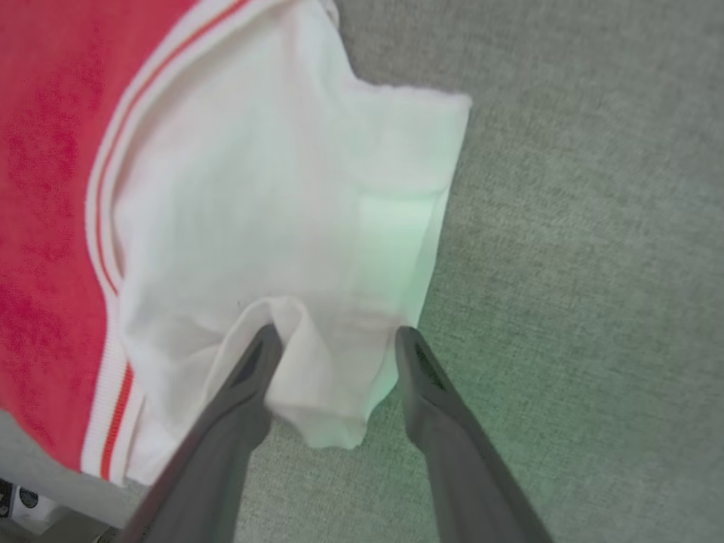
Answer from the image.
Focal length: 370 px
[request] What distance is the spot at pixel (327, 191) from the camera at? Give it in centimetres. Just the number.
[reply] 10.0
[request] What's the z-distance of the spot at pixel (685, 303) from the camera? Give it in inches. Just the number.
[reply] 3.9
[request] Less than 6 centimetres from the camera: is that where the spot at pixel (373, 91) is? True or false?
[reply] false
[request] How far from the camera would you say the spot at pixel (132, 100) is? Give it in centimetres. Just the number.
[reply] 9.8
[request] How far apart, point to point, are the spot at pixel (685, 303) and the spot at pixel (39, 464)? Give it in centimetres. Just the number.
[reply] 21.7
